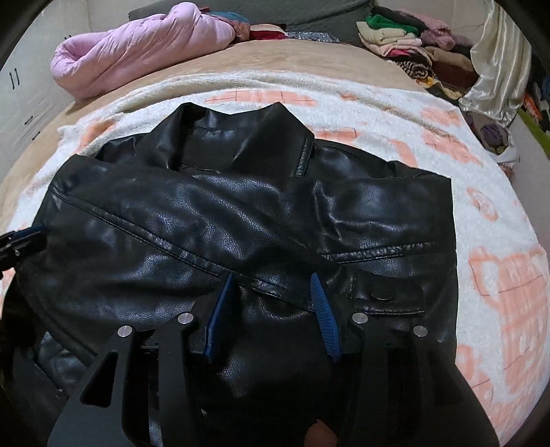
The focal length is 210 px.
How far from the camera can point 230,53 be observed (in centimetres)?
65.4

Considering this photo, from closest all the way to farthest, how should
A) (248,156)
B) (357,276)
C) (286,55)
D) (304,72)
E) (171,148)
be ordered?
(357,276), (248,156), (171,148), (304,72), (286,55)

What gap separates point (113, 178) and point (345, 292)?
0.594 feet

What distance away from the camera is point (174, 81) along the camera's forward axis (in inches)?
13.41

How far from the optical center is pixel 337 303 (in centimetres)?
8.3

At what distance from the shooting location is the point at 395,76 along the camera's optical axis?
0.523m

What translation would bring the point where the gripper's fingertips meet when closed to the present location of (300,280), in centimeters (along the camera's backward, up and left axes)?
(2.2, 0.8, -1.3)

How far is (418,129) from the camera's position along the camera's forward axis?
0.860 feet

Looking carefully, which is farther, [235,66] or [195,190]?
[235,66]

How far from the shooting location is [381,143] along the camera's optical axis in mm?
219

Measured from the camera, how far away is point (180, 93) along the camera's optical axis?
316 mm

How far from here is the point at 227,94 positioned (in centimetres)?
30.7

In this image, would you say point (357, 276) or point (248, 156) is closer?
point (357, 276)

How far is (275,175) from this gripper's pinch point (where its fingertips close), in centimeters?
7.8

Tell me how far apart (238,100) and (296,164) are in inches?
8.12

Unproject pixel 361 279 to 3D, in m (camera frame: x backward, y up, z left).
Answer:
(-0.108, -0.030, -0.049)

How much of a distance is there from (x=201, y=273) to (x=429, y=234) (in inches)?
5.61

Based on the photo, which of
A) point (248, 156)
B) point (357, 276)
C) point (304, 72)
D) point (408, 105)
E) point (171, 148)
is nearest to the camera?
point (357, 276)

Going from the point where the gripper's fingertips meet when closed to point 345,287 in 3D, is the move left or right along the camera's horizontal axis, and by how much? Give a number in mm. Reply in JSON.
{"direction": "right", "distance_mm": 38}

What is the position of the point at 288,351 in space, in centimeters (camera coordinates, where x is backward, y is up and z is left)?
(-8.5, -5.8, -0.7)

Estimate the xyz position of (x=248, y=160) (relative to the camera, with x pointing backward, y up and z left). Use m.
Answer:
(-0.159, 0.051, 0.020)

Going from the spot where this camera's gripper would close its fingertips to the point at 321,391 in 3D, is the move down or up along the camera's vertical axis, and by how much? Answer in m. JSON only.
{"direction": "down", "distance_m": 0.034}

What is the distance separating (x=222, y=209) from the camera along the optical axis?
113mm

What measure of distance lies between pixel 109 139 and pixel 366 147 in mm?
370

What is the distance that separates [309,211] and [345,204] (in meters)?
0.024

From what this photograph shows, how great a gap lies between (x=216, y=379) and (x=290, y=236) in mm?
81

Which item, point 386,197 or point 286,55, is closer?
point 386,197
